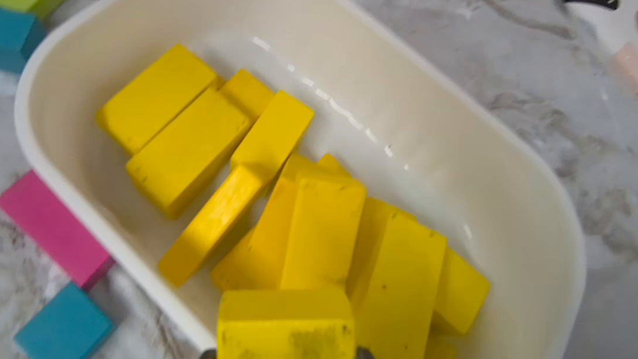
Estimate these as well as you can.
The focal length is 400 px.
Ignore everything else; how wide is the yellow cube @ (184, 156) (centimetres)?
3.3 centimeters

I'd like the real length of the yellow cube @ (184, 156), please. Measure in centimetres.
6.1 centimeters

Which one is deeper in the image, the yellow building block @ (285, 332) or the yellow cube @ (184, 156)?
the yellow cube

